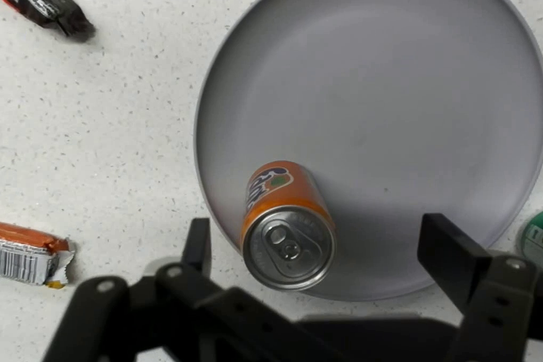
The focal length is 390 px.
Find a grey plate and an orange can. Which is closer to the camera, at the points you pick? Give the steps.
Grey plate: pixel (384, 91), depth: about 29.4 cm
Orange can: pixel (289, 230), depth: about 21.9 cm
Compare the depths: 21.9 < 29.4
Closer: orange can
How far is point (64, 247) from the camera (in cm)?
32.1
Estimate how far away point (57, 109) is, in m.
0.30
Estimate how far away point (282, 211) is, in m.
0.22
